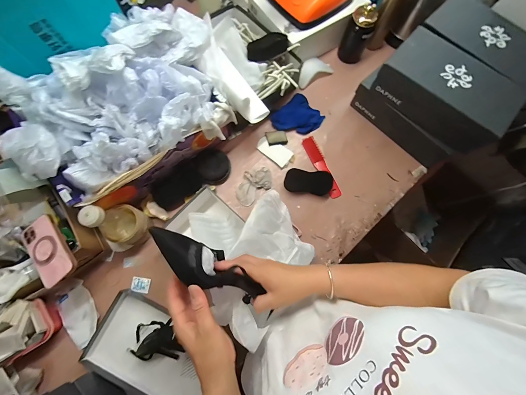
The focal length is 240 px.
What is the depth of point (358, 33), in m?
0.697
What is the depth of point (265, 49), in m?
0.616
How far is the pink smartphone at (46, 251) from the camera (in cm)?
49.4
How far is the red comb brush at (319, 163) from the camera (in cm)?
68.9
